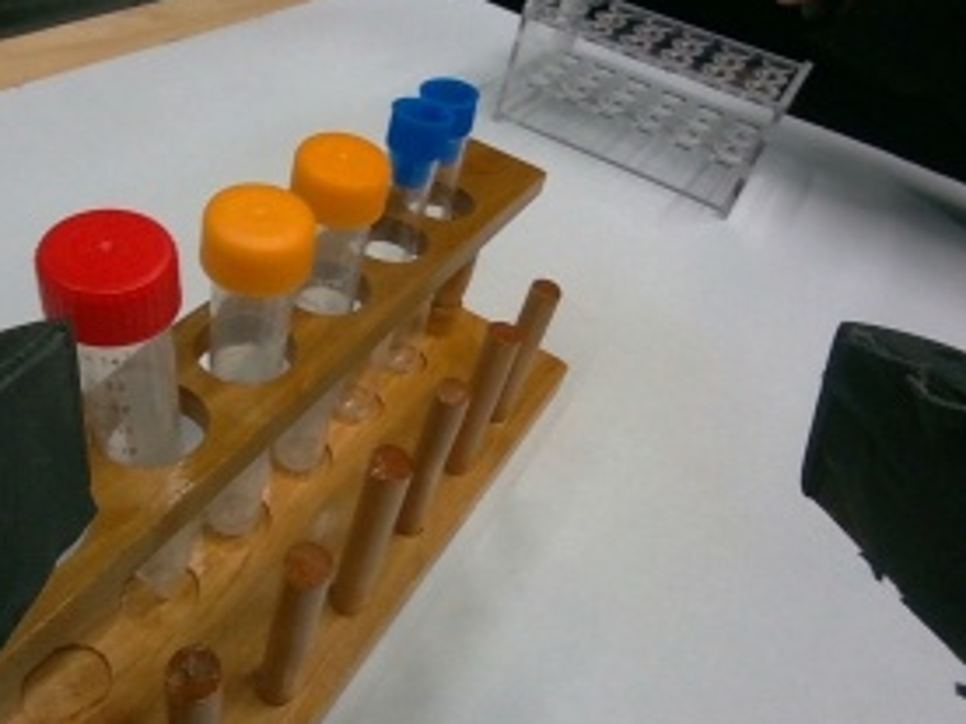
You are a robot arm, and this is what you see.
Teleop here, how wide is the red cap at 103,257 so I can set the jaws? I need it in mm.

20 mm

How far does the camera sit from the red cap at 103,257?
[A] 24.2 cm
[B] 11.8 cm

[B] 11.8 cm

